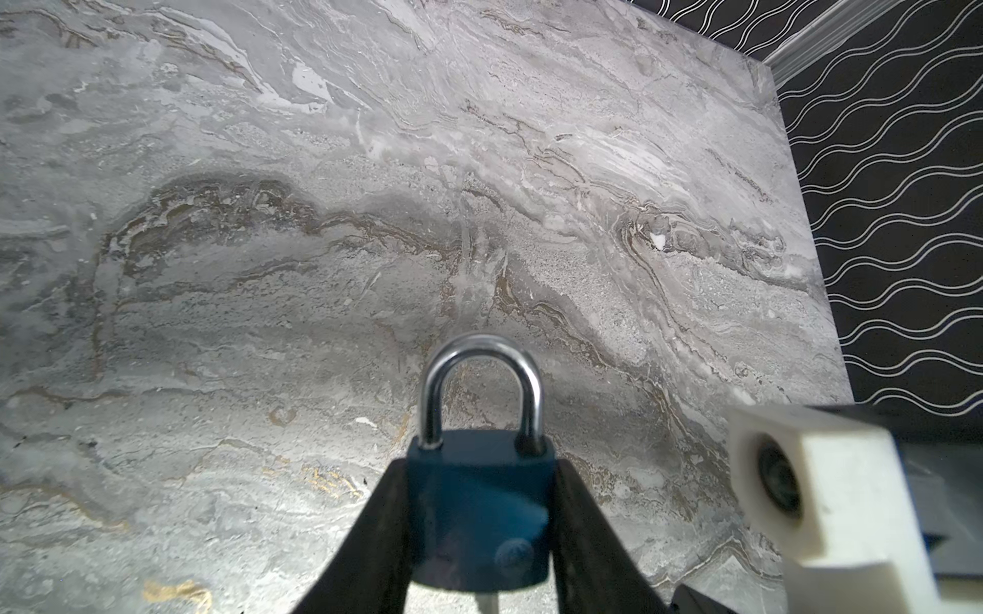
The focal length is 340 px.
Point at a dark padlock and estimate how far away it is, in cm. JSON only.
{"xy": [479, 474], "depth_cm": 7.9}
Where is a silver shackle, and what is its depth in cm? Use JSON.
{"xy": [476, 344], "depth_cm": 8.5}
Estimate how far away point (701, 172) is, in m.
0.42
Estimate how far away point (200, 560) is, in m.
0.19
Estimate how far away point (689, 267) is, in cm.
38.0
